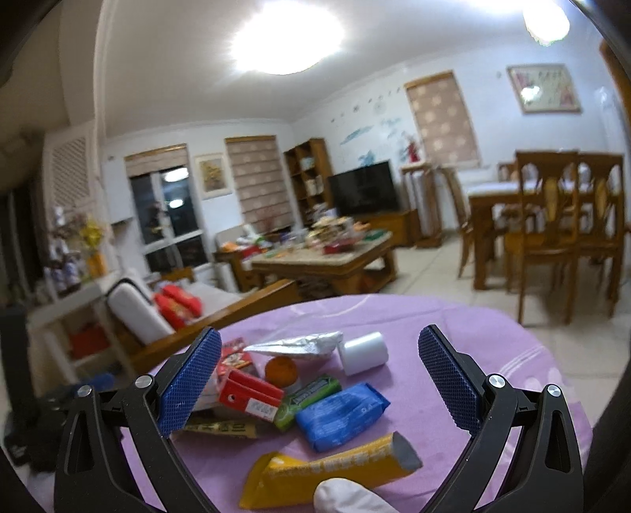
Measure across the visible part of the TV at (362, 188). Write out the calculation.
Physical size ≈ 73.0 cm
Edges: (358, 168), (369, 214)
Apparent size = √((369 - 358)² + (214 - 168)²) = 47 px
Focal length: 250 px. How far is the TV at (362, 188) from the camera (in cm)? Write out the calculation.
Distance from the camera = focal length × physical size / apparent size = 250 × 73.0 / 47 = 388.3 cm
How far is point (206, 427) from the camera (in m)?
0.184
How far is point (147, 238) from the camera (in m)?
2.926
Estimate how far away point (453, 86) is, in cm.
232.4
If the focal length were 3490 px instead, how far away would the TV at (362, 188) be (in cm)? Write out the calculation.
Distance from the camera = focal length × physical size / apparent size = 3490 × 73.0 / 47 = 5420.6 cm
